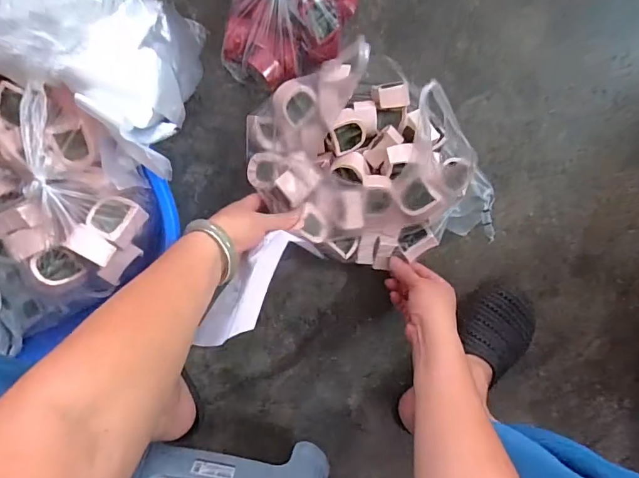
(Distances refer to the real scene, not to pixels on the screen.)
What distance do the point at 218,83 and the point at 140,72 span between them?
6.95 inches

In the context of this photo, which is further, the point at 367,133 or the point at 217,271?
the point at 367,133

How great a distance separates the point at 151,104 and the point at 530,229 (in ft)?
1.686

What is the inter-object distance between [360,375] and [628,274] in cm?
40.3

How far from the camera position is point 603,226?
1.949ft

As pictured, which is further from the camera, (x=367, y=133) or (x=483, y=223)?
(x=483, y=223)

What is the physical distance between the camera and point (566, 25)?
0.558 metres

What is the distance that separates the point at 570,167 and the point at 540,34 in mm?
178

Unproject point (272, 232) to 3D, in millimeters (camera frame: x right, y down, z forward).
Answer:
(-54, -8, 494)

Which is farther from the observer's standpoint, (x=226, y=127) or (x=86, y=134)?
(x=226, y=127)

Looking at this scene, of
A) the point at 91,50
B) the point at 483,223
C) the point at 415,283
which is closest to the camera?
the point at 91,50

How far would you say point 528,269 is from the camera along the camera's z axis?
2.042 ft

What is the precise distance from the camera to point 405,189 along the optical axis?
505mm

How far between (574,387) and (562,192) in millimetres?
286

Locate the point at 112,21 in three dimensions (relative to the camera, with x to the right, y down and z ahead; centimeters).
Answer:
(-18.9, -19.9, 39.5)

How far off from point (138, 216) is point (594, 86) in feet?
1.891

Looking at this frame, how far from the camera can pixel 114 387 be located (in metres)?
0.256

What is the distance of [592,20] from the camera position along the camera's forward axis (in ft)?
1.821

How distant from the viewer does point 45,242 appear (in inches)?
16.98

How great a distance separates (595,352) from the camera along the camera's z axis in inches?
24.69

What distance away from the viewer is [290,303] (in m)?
0.634

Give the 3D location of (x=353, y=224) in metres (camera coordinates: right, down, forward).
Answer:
(0.041, -0.017, 0.522)

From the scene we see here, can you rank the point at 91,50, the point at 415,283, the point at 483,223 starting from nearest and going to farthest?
the point at 91,50 < the point at 415,283 < the point at 483,223
